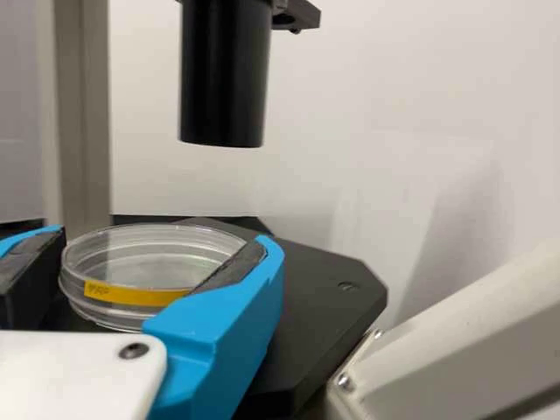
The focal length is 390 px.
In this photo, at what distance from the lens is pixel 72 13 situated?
0.261m

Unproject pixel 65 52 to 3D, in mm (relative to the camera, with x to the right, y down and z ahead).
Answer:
(-143, -105, 265)

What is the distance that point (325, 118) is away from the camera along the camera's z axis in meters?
0.598

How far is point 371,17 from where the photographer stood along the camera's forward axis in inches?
19.33

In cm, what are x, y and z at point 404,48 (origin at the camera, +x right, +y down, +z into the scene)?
(14.0, -18.0, 44.4)

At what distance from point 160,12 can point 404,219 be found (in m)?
0.540

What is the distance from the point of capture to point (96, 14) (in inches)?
10.77

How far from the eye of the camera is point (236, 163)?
808 mm

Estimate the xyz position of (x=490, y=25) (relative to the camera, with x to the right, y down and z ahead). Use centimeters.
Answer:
(18.4, -16.1, 34.7)

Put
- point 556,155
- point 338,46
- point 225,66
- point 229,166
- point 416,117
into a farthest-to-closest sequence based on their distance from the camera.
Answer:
point 229,166, point 338,46, point 416,117, point 556,155, point 225,66

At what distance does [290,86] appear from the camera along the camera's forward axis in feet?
2.317

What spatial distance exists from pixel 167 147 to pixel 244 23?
1.997ft

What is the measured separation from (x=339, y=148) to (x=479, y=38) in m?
0.242

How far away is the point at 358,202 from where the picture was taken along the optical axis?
0.534 metres

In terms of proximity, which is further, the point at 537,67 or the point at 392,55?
the point at 392,55

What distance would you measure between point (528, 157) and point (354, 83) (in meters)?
0.265

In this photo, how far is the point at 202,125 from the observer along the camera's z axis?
0.624 feet

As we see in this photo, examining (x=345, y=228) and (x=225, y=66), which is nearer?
(x=225, y=66)

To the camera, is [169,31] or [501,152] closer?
[501,152]

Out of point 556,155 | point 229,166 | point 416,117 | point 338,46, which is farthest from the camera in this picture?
point 229,166

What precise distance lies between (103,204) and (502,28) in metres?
0.361

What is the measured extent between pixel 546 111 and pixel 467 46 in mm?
105

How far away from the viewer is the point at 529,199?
0.318 m
